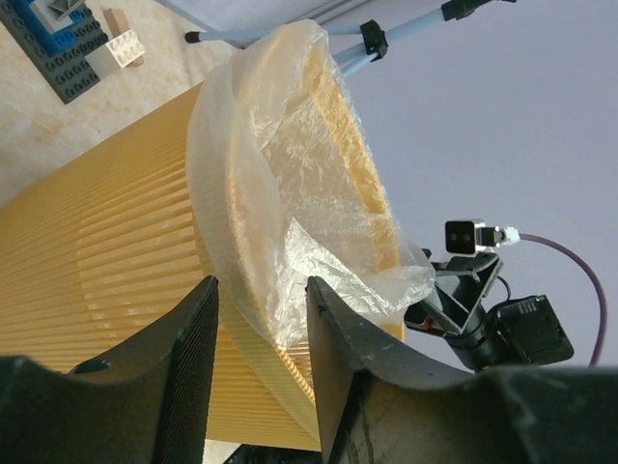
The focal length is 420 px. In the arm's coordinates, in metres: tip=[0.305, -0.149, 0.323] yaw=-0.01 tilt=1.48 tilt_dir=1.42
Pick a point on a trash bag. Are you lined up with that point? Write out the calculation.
Trash bag: pixel (323, 190)
Going straight down, the gripper lands at: (262, 286)
Error right in the picture ≈ 0.159 m
Error up in the picture ≈ 0.156 m
Picture right, in the arm's axes = (cos(yaw), sin(yaw)) = (cos(-0.01), sin(-0.01)) = (1.000, -0.010)
Picture up, in the arm's axes = (-sin(yaw), cos(yaw)) = (0.010, 1.000)
Move = error right * picture right + error up * picture up = 0.159 * (1.000, -0.010) + 0.156 * (0.010, 1.000) = (0.161, 0.154) m
Goal = tip + move = (0.305, -0.149) + (0.161, 0.154) = (0.466, 0.005) m
Length of the move = sqrt(0.161^2 + 0.154^2) = 0.223 m
Lined up (within 0.02 m)? 0.223 >= 0.02, so no
